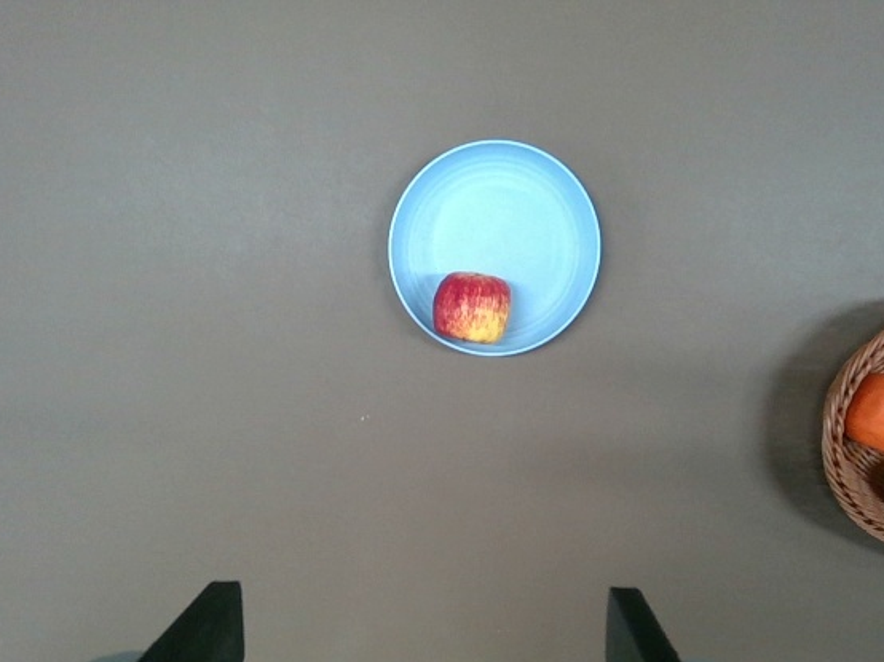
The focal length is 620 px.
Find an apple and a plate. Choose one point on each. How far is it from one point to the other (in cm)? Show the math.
Apple: pixel (474, 307), depth: about 54.7 cm
Plate: pixel (508, 216), depth: about 59.1 cm
Difference across the image: about 9.9 cm
Depth difference = 59.1 - 54.7 = 4.4 cm
Distance = sqrt(difference across the image^2 + depth difference^2) = sqrt(9.9^2 + 4.4^2) = 10.8 cm
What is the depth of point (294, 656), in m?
0.692
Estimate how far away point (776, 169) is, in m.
0.585
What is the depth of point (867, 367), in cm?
55.0
